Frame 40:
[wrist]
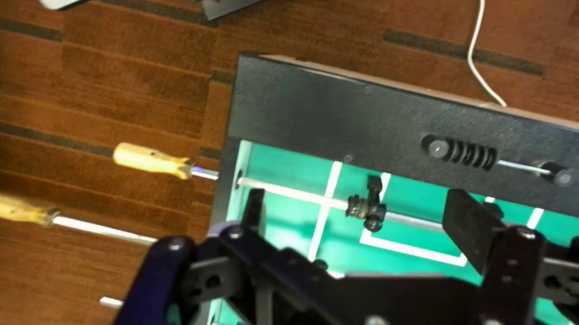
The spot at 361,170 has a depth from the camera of 56 centimetres.
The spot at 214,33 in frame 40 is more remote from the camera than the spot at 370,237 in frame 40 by 63 centimetres.
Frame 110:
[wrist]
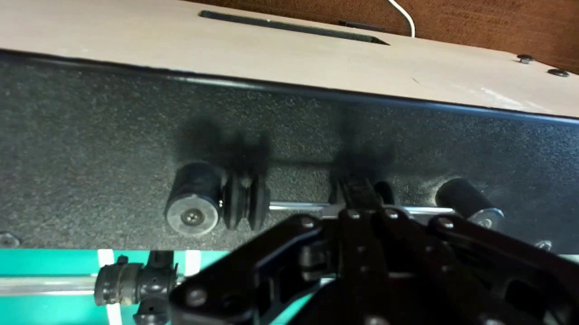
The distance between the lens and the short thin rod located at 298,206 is 18 centimetres.
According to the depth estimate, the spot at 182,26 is 25 centimetres from the camera.
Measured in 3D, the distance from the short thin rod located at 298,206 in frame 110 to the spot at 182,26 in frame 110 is 17 centimetres.
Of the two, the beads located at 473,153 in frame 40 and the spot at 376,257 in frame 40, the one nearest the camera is the beads located at 473,153 in frame 40.
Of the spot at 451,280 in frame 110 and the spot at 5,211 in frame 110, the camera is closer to the spot at 451,280 in frame 110.
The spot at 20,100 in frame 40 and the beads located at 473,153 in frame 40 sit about 177 centimetres from each other.
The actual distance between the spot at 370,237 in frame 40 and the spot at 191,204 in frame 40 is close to 109 centimetres.
